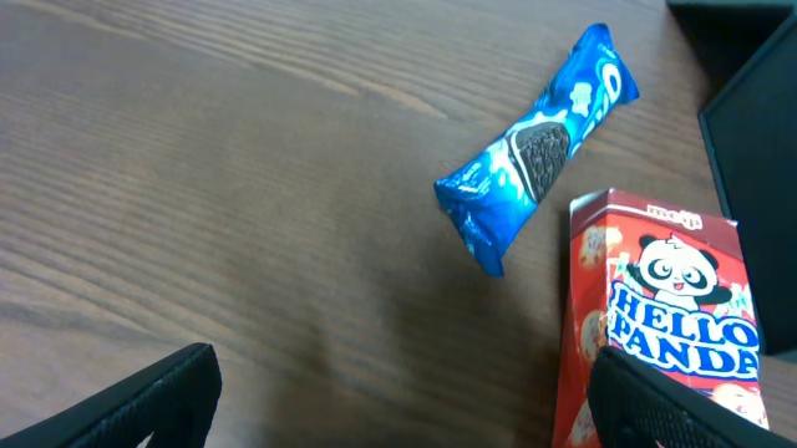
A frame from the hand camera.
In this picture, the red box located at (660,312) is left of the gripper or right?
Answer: Right
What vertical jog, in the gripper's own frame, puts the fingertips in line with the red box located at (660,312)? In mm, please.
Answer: Down by 27 millimetres
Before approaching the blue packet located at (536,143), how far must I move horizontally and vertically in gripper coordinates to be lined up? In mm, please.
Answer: Right by 67 millimetres / up by 20 millimetres
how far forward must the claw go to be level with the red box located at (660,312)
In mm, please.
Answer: 54 millimetres
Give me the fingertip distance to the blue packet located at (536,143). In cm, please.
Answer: 14.5 centimetres
